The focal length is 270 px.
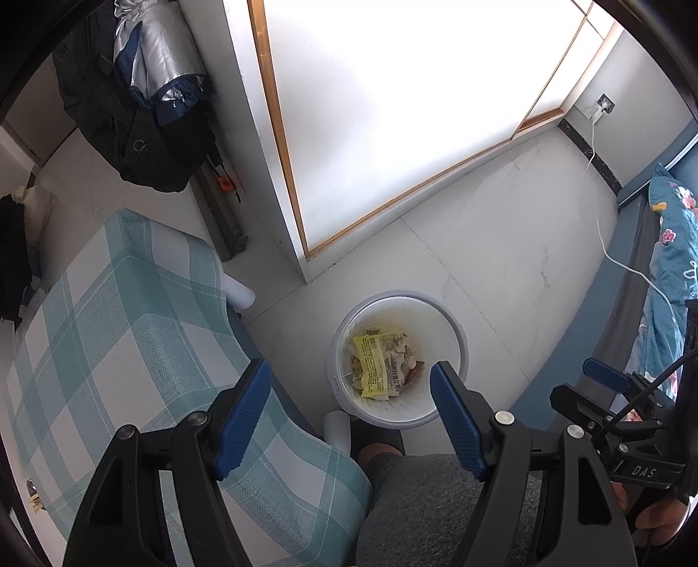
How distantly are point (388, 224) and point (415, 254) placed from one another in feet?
0.33

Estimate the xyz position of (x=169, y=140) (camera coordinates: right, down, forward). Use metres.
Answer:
(-0.234, -0.206, 0.248)

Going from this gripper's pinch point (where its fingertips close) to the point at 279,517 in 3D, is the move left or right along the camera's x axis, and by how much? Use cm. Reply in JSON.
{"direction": "left", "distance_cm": 4.9}

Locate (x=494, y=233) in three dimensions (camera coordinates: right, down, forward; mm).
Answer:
(413, -179, 666)

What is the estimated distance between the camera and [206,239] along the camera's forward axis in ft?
1.98

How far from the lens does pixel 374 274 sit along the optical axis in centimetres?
60.8

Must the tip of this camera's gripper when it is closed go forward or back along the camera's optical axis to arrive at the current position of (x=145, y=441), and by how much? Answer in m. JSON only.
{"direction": "back", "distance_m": 0.070}

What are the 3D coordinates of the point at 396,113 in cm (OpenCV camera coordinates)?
(6.1, -23.4, 27.9)

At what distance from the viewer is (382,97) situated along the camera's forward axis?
23.9 centimetres

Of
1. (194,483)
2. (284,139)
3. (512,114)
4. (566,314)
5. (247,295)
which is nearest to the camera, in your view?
(194,483)

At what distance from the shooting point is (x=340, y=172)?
0.33 meters

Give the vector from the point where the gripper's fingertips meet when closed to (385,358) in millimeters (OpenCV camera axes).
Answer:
(71, 79, 362)

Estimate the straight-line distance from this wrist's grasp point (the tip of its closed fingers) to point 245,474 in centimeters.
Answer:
11.8

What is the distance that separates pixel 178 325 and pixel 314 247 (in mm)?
307

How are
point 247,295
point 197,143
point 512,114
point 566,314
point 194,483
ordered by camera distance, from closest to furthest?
point 194,483 < point 197,143 < point 247,295 < point 512,114 < point 566,314

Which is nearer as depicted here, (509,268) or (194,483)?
(194,483)

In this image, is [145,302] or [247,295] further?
[247,295]

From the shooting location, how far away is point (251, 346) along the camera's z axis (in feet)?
1.31

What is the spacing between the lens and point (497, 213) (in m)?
0.69

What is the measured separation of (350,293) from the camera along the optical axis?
595 millimetres

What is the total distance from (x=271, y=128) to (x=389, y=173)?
26.2 centimetres

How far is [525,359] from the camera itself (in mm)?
579

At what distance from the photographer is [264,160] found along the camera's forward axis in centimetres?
23.1

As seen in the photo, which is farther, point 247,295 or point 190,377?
point 247,295

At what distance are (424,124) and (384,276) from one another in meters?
0.35

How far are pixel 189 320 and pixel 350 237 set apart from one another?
0.37 metres
